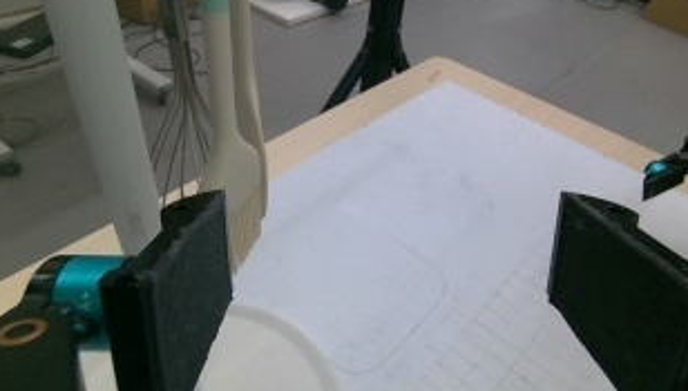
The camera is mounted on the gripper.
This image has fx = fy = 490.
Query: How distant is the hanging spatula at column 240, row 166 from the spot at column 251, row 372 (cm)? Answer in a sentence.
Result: My estimate is 24.9 cm.
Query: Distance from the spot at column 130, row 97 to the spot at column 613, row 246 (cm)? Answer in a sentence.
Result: It comes to 14.4 cm.
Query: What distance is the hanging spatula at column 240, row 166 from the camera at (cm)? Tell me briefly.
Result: Estimated at 16.6 cm.
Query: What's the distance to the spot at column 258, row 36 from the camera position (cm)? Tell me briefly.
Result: Roughly 222.5 cm from the viewpoint.
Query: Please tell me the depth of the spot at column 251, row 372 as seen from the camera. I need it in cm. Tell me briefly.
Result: 36.6 cm, roughly.
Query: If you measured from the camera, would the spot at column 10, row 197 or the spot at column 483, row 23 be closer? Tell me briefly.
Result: Closer: the spot at column 10, row 197
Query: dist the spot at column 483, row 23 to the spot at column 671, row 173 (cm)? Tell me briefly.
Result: Straight line: 238.5 cm.
